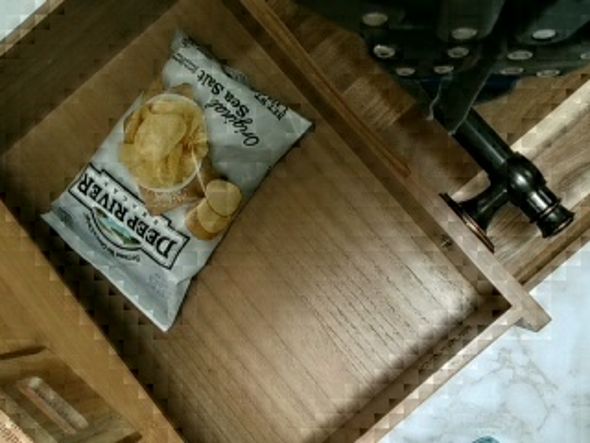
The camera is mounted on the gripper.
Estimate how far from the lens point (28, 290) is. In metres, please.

Depth: 0.356 m.

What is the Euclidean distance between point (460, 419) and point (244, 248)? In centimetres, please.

Roughly 20.7 cm in a straight line.

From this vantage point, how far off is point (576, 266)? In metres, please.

It's about 0.421 m away.

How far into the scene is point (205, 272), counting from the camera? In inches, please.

Roughly 17.0 in.

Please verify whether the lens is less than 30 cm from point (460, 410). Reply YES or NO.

NO

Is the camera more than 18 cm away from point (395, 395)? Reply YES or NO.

YES

